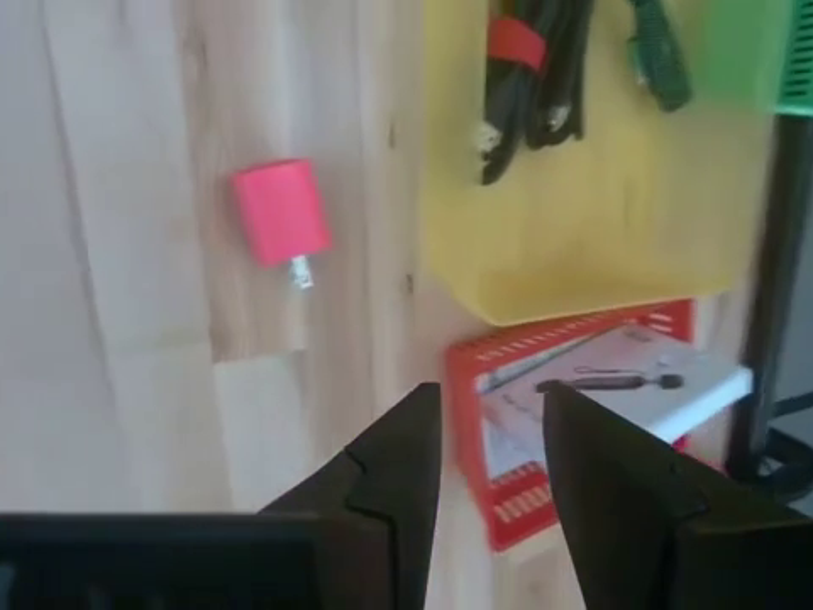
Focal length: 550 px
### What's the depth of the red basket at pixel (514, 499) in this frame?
330 millimetres or so.

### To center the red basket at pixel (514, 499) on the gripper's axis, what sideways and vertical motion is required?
The in-plane displacement from the gripper axis to the red basket at pixel (514, 499) amounts to 32 millimetres right and 166 millimetres down.

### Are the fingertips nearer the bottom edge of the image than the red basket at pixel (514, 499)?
No.

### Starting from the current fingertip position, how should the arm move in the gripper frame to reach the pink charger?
79 millimetres left, 24 millimetres up and 132 millimetres forward in the hand's frame.

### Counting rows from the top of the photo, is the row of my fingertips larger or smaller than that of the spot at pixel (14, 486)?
The row number is smaller for the fingertips.

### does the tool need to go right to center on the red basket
yes

